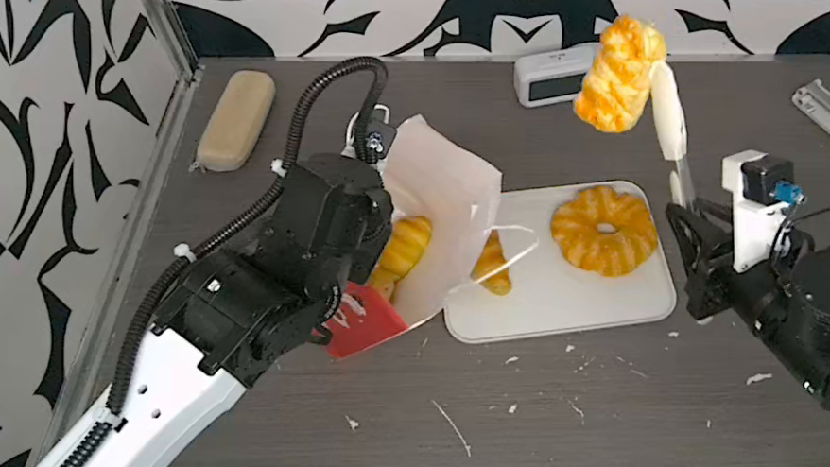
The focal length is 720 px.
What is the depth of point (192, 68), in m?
1.258
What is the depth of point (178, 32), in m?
1.209
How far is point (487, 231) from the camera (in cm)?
75.9
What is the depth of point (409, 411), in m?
0.860
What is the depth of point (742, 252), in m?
0.566
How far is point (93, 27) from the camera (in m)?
1.006
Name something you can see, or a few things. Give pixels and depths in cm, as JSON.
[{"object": "small white device", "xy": [816, 100], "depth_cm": 116.2}, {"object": "beige glasses case", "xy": [242, 105], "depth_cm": 111.8}]
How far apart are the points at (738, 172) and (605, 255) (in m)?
0.424
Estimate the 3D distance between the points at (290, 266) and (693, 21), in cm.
90.8
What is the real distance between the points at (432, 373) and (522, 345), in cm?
11.7
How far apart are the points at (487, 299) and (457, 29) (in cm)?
49.1
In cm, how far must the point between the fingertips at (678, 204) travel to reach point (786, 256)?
10.6
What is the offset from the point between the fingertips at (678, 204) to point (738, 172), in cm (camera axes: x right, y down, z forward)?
1.8, -3.6, -11.4
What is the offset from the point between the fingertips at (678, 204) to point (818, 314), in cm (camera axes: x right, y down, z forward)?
4.2, 5.2, -19.9
